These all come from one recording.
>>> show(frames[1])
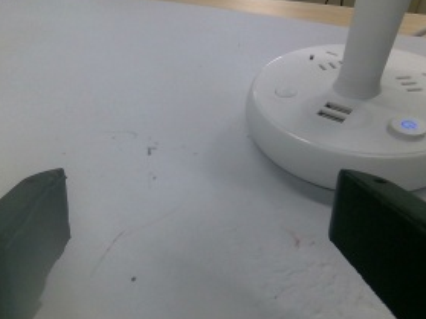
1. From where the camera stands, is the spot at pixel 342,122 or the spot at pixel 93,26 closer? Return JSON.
{"result": "spot at pixel 342,122"}
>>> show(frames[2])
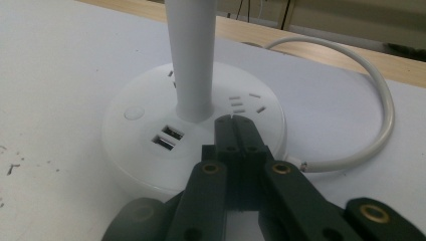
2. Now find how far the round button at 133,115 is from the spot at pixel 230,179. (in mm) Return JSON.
{"result_mm": 84}
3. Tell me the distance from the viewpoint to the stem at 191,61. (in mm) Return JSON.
{"result_mm": 104}
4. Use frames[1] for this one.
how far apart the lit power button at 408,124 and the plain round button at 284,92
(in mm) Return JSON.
{"result_mm": 62}
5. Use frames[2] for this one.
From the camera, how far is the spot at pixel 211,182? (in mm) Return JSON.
{"result_mm": 63}
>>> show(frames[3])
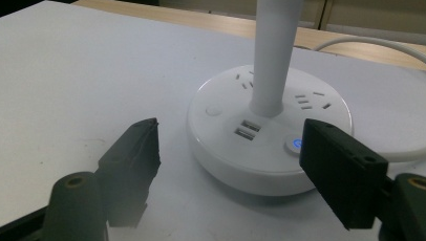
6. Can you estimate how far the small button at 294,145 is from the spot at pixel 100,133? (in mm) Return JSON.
{"result_mm": 161}
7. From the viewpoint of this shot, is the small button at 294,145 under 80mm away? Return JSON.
{"result": false}
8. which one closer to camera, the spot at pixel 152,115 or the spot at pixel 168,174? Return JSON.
{"result": "spot at pixel 168,174"}
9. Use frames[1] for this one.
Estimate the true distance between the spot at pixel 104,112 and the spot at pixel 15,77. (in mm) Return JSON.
{"result_mm": 127}
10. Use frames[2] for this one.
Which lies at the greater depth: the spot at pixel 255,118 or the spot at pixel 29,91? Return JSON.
{"result": "spot at pixel 29,91"}
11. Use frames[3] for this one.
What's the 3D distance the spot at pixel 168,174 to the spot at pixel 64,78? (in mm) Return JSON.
{"result_mm": 199}
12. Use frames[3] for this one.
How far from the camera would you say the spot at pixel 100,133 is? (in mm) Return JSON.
{"result_mm": 199}
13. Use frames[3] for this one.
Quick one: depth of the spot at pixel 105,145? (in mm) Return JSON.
{"result_mm": 190}
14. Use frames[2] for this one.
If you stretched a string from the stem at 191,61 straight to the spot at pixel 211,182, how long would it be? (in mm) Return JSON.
{"result_mm": 63}
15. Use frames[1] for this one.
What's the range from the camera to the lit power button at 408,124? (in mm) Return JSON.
{"result_mm": 168}
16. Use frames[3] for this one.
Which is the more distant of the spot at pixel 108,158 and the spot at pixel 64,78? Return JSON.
{"result": "spot at pixel 64,78"}
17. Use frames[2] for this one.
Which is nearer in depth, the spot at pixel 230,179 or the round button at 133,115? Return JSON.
{"result": "spot at pixel 230,179"}
